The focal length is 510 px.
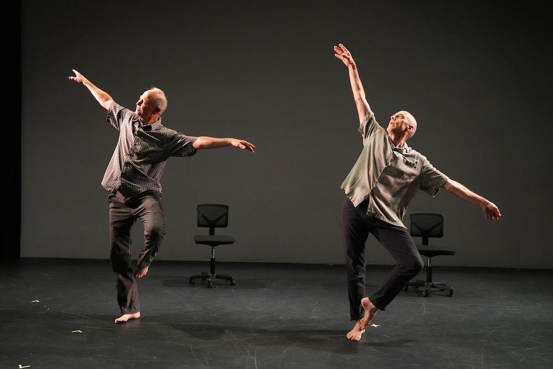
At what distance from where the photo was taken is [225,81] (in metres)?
6.77

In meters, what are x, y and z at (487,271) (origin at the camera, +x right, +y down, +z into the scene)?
(2.72, 1.12, 6.58)

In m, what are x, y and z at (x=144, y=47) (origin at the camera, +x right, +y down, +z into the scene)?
(-1.73, -1.80, 6.70)

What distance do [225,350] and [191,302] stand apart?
135cm

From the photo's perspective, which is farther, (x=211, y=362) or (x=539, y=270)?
(x=539, y=270)

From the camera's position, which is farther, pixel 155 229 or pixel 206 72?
pixel 206 72

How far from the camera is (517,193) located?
22.5ft

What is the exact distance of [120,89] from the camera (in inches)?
265

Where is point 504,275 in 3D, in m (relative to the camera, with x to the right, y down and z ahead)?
(2.83, 1.13, 6.33)

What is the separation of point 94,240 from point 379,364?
484 centimetres

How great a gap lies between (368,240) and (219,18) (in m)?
3.55

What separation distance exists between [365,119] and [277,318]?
5.60 ft

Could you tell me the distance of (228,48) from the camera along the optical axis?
6758mm

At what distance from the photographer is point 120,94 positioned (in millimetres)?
6719

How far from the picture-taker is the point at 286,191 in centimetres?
682

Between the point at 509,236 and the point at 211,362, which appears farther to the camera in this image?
the point at 509,236

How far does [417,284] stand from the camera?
520 centimetres

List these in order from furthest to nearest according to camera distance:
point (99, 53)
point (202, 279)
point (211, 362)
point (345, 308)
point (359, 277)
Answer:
point (99, 53) > point (202, 279) > point (345, 308) > point (359, 277) > point (211, 362)

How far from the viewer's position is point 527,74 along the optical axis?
6.82 meters

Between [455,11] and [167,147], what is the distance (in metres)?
4.93

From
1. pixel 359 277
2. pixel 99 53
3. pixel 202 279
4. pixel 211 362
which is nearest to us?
pixel 211 362

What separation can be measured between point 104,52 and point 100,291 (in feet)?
11.1

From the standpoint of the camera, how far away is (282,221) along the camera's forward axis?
6.82 m
